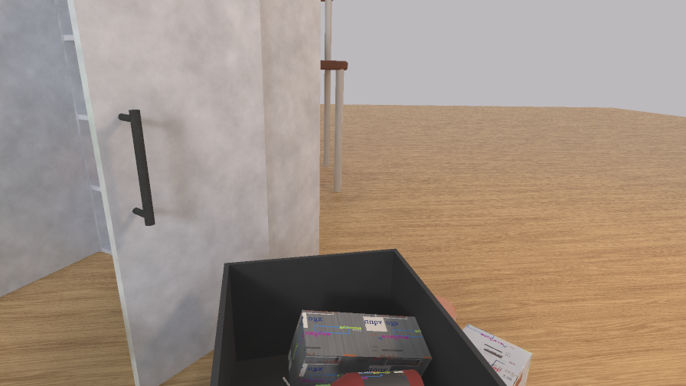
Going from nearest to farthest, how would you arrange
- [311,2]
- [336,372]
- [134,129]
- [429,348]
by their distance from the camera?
[134,129], [336,372], [429,348], [311,2]

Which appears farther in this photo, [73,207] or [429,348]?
[73,207]

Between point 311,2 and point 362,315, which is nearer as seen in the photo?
point 362,315

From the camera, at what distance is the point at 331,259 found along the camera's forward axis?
582 mm

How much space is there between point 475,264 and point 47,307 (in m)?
0.891

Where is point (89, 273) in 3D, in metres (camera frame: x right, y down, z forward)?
(-0.551, 0.175, 0.840)

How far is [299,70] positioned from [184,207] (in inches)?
12.71

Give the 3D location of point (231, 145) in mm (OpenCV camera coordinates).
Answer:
(-164, -71, 570)

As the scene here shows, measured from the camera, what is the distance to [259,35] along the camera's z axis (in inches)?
22.55

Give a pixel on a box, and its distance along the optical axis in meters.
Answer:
[354, 346], 0.458 meters

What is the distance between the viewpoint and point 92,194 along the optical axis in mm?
892

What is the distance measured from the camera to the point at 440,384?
465mm

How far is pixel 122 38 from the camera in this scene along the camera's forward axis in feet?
1.384

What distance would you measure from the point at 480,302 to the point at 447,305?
114 mm

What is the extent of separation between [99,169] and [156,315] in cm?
21.2

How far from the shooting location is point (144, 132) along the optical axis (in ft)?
1.513

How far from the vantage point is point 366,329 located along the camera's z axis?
19.11 inches

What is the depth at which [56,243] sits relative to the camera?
83.3cm
